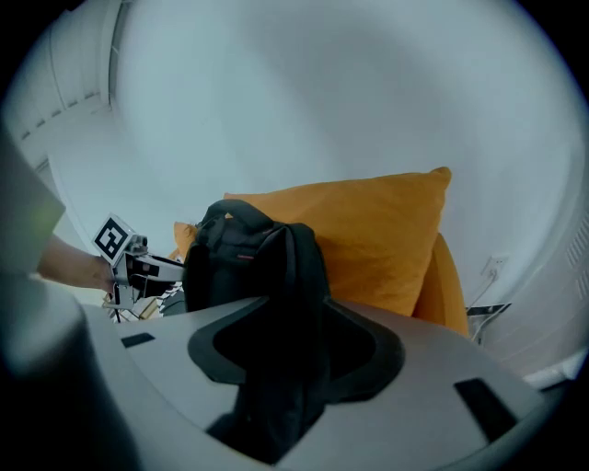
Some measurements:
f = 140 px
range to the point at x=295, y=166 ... 334 millimetres
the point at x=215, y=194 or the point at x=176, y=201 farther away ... the point at x=176, y=201
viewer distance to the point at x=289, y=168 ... 345 millimetres
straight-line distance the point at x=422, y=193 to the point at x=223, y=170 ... 559 millimetres
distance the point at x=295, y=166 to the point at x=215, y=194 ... 404 millimetres
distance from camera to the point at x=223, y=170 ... 455 millimetres
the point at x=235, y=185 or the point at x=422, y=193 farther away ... the point at x=235, y=185
